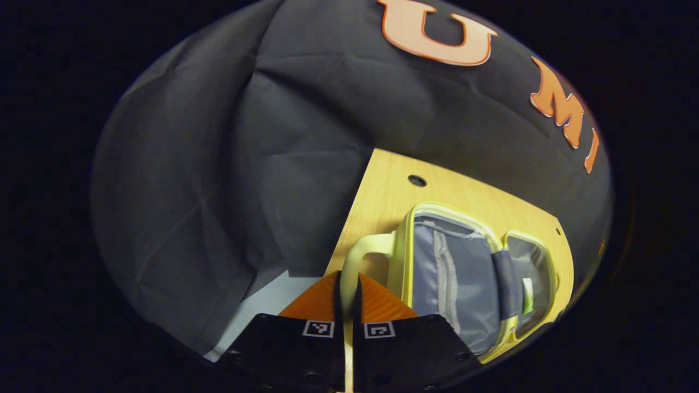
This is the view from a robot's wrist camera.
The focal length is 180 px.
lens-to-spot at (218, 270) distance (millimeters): 476
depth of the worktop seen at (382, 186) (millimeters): 471
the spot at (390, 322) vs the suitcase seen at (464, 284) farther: suitcase seen at (464, 284)
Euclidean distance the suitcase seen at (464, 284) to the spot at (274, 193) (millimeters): 667
